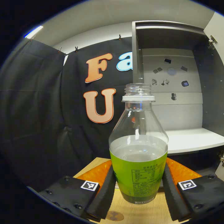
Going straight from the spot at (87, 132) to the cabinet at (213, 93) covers 1.027m.
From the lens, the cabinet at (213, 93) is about 0.284m away.
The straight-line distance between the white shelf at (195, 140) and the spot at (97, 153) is 0.870m.
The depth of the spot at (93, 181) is 0.079m.
